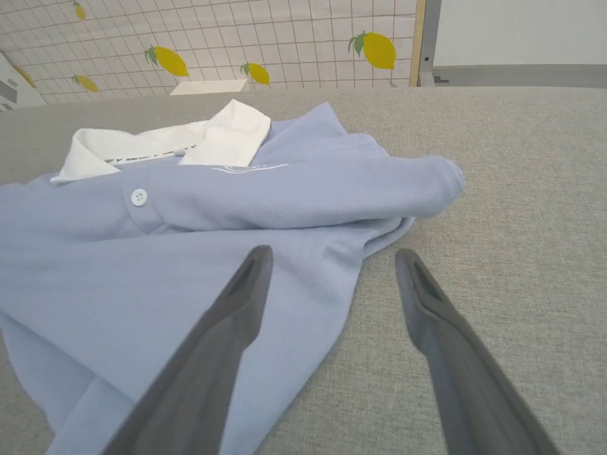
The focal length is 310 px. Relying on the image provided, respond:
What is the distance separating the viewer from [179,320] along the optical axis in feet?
0.63

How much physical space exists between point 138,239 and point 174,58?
2.833 feet

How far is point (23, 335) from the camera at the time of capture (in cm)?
21.6

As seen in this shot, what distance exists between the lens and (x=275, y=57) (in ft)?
2.74

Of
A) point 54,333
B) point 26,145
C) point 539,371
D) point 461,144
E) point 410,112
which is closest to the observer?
point 539,371

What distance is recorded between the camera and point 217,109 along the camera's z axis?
0.38m

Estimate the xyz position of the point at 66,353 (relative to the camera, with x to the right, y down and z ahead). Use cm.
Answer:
(-15.0, 8.0, 20.2)

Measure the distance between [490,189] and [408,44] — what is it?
26.13 inches

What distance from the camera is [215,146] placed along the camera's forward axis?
28.3cm

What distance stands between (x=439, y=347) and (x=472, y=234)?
16.5 cm

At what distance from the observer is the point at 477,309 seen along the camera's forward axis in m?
0.18

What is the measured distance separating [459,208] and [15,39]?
1.34m

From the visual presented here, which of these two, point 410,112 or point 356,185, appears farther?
point 410,112

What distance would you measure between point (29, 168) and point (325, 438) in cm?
40.9

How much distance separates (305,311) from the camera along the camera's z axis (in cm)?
18.2

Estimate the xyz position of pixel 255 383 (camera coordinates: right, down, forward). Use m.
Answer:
(-0.025, 0.082, 0.164)

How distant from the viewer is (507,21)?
30.81 inches

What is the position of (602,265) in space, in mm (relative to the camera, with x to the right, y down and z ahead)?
(192, 24, 183)

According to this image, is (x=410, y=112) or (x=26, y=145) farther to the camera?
(x=26, y=145)

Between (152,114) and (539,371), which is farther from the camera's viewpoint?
(152,114)

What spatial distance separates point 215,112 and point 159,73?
0.73 m

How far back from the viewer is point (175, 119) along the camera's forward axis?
376mm

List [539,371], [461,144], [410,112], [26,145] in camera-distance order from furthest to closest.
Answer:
[26,145], [410,112], [461,144], [539,371]
